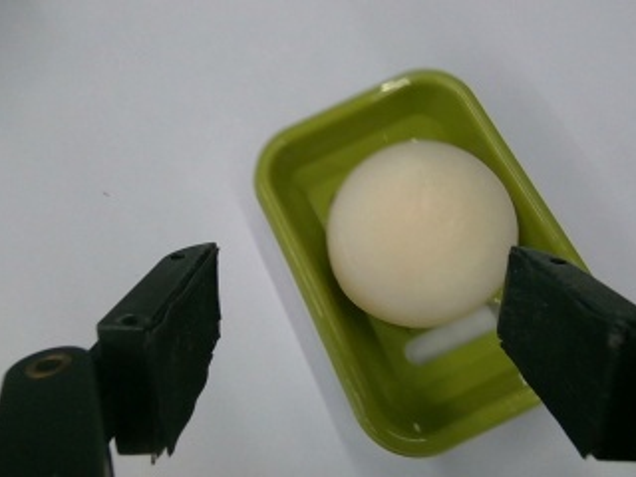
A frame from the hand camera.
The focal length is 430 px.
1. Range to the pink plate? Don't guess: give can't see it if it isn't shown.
can't see it
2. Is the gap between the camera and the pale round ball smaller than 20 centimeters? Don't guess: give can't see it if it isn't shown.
Yes.
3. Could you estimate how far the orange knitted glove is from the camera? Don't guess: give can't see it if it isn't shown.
can't see it
